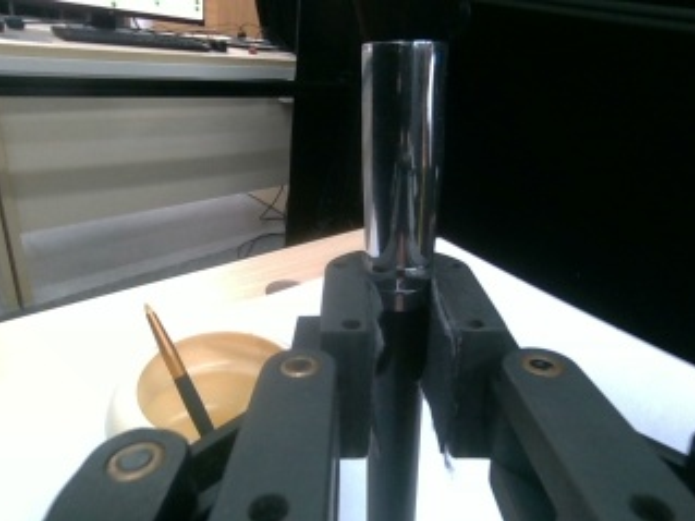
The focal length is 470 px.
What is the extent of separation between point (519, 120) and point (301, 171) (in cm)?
67.0

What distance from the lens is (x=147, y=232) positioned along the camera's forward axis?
1.814 metres

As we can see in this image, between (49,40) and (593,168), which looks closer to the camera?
(593,168)

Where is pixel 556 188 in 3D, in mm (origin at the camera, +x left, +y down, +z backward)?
(-451, -155, -1015)

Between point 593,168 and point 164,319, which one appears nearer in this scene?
point 164,319

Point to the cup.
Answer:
(203, 382)

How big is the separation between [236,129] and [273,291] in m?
1.311

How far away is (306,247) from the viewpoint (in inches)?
24.43

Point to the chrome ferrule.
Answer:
(406,153)

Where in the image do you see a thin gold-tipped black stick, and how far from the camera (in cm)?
(175, 365), 23.2 cm

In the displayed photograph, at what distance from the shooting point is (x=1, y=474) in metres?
0.266

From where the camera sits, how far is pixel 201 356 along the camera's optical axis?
25.7 cm

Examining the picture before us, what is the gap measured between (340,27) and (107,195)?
2.803 ft

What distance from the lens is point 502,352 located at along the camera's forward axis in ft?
0.219

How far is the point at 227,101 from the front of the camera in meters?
1.611

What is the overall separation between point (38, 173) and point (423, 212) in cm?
148.8

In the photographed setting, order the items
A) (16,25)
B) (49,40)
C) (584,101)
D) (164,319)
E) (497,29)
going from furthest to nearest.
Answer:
(16,25) > (49,40) > (497,29) > (584,101) > (164,319)

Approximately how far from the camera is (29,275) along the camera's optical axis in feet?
4.554

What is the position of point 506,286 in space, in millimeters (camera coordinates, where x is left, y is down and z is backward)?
(-192, 32, -570)

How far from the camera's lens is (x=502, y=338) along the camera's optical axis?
66 millimetres
